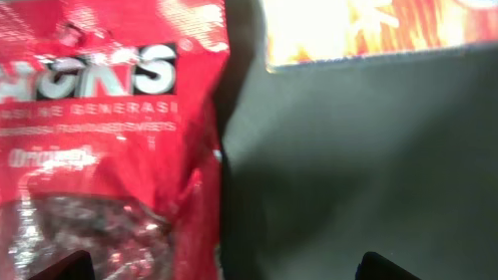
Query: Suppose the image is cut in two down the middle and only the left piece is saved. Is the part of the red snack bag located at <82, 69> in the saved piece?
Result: yes
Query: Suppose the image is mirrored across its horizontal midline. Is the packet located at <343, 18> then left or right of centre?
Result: right
